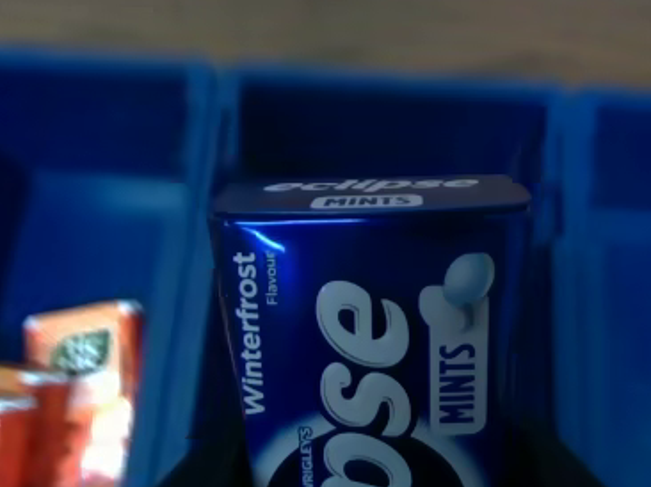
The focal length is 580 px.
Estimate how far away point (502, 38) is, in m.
0.27
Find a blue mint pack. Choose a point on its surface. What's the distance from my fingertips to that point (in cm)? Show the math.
Where the fingertips would meet: pixel (397, 403), depth ≈ 9.9 cm
Blue mint pack: pixel (369, 263), depth ≈ 6.0 cm
Ahead = object depth − fingertip depth = 6.0 − 9.9 = -3.9 cm
Right of the fingertips ≈ -0.3 cm
Down from the fingertips ≈ -2.6 cm
Distance = √(ahead² + right² + down²) = √((-3.9)² + (-0.3)² + (-2.6)²) = 4.7 cm
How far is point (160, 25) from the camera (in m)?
0.26
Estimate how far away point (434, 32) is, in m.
0.27
